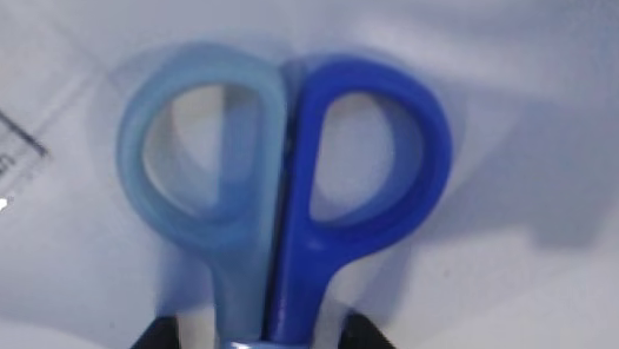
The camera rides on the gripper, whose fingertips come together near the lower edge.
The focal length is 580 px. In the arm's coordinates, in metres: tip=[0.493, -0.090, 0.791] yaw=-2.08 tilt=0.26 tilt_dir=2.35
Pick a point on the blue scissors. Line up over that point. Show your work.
Blue scissors: pixel (277, 247)
Going straight down, the gripper lands at: (255, 333)
Error right in the image ≈ 0.004 m
Error up in the image ≈ 0.027 m
Image right, in the arm's axes = (cos(yaw), sin(yaw)) = (cos(-2.08), sin(-2.08)) = (-0.487, -0.873)
Image up, in the arm's axes = (-sin(yaw), cos(yaw)) = (0.873, -0.487)
Move = error right * image right + error up * image up = 0.004 * (-0.487, -0.873) + 0.027 * (0.873, -0.487) = (0.022, -0.017) m
Target = tip + move = (0.493, -0.090) + (0.022, -0.017) = (0.515, -0.107) m
Length of the move = sqrt(0.022^2 + (-0.017)^2) = 0.028 m
Lined up before the move (within 0.02 m)? 0.028 >= 0.02, so no
